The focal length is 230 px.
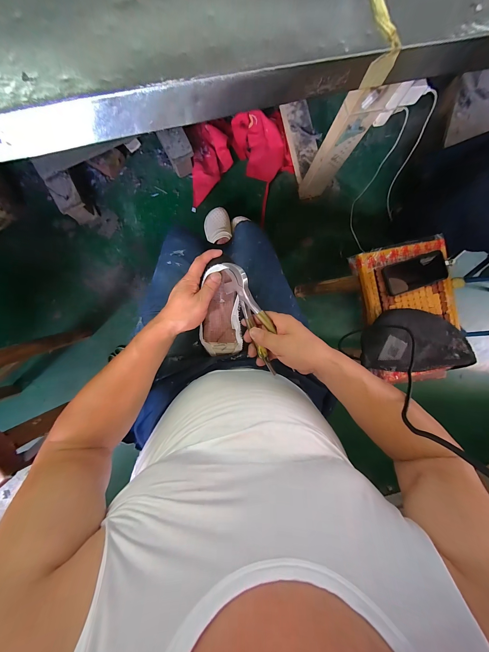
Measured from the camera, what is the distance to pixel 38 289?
93.7cm

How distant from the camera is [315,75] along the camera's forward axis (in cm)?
34.8

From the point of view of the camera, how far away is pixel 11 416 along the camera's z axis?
28.87 inches

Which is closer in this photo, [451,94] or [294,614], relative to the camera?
[294,614]

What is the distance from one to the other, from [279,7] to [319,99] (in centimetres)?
78.0

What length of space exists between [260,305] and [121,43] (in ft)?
1.441

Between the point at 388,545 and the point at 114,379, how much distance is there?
350 millimetres

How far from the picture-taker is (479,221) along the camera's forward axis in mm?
631

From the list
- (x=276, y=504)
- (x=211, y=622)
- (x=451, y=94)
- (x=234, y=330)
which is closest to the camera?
(x=211, y=622)

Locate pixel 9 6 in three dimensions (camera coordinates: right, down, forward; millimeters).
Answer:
(-312, -424, 301)

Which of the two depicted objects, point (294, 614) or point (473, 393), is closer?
point (294, 614)

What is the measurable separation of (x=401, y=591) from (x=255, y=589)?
0.107 m

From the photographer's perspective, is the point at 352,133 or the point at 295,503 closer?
the point at 295,503

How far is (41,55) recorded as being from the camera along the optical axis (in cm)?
30.2

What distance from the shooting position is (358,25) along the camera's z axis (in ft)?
1.102

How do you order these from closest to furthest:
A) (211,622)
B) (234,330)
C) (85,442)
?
(211,622)
(85,442)
(234,330)

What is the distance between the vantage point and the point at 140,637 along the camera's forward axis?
0.444 feet

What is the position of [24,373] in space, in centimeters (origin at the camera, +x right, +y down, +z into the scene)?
(-90.2, 19.4, 92.8)

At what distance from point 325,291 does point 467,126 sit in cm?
89.3

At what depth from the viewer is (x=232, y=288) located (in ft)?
1.170

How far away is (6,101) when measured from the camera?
304 mm

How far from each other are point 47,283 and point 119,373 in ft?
3.013

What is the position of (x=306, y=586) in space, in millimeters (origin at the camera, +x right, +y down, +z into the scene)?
(45, 188, 164)
